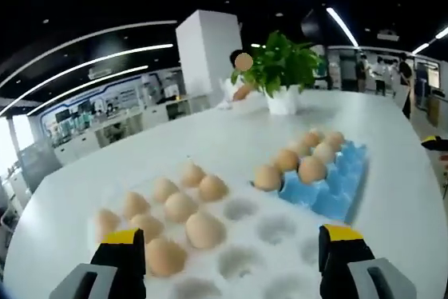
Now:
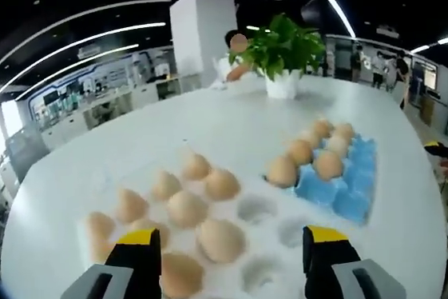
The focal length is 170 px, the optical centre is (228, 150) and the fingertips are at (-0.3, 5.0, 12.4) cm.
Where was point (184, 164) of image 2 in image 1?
[183, 173]
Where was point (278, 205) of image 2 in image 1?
[261, 206]
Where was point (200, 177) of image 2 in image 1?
[196, 184]
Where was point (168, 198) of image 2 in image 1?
[165, 200]
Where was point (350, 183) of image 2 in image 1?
[336, 185]
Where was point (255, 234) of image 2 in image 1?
[236, 228]
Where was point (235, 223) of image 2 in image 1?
[219, 219]
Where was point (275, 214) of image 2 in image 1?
[257, 213]
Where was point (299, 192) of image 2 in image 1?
[283, 195]
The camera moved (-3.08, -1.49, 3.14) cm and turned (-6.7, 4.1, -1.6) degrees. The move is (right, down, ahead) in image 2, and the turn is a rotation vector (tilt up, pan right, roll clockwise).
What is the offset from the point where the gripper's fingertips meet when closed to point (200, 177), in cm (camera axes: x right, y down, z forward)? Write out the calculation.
Same point in image 1: (196, 184)
Lens distortion: small
With the camera's turn undone = (196, 184) rotated by (6.7, -4.1, 1.6) degrees = (183, 163)
Disparity in x = 183 - 200 = -17 px
Pixels from centre = 183 - 228 = -45 px
Depth = (focal length × move right - pixels from centre × move ahead) / disparity = (170 × (-3.08) - (-45) × 3.14) / (-17) = (-523.6 - (-141.3)) / (-17) = -382.3 / (-17) = 22.5 cm
Right of the camera = (x - centre x) × depth / focal length = (200 - 228) × 22.5 / 170 = -3.7 cm
Down from the camera = (y - centre y) × depth / focal length = (177 - 150) × 22.5 / 170 = 3.6 cm
Offset = (right, down, depth) - fingertips = (-3.7, 3.6, 22.5) - (-0.3, 5.0, 12.4) = (-3.4, -1.4, 10.1) cm
Between the fingers? no
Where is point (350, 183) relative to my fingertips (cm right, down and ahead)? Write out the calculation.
Same point in image 1: (336, 185)
Lens distortion: too large to triangulate
Depth ≈ 17.7 cm
Right of the camera ≈ 16.1 cm
Down from the camera ≈ 4.3 cm
Offset = (right, down, depth) - fingertips = (16.1, 4.3, 17.7) - (-0.3, 5.0, 12.4) = (16.4, -0.7, 5.3) cm
Between the fingers? no
